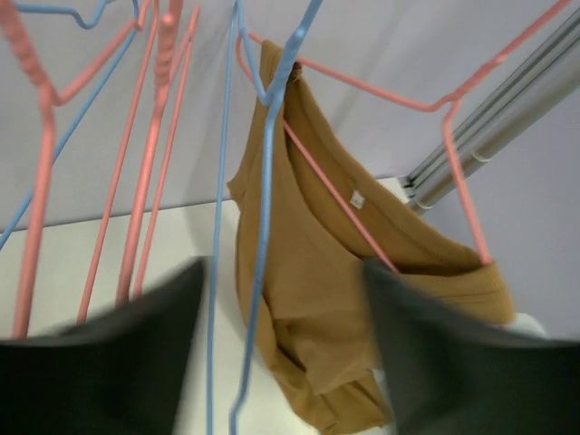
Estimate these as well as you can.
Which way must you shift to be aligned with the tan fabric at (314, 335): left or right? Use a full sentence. From the hand's current position, the tan fabric at (314, 335) is to the right.
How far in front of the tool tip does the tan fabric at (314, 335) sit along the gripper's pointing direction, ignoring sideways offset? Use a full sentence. The remaining forward travel before the fingers are even with the tan fabric at (314, 335) is 0.081 m.
